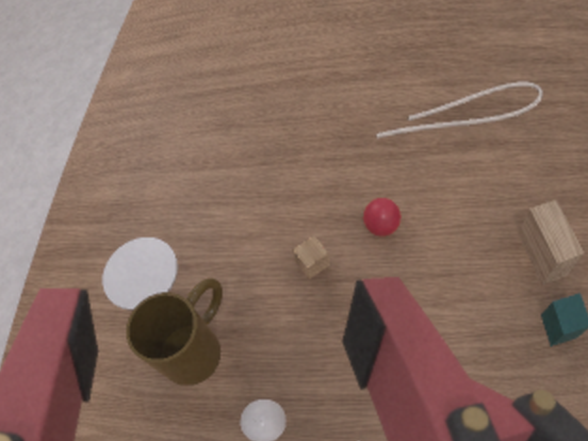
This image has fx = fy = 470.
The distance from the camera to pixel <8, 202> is 155cm.
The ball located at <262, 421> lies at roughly 36cm from the camera.
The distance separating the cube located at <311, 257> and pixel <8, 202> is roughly 156cm.
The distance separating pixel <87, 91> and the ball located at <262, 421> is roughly 188cm.
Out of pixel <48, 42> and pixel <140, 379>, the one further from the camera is pixel <48, 42>.
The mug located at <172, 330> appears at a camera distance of 45cm.
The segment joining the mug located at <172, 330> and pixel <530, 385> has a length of 36cm.
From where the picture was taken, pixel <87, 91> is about 185cm away.
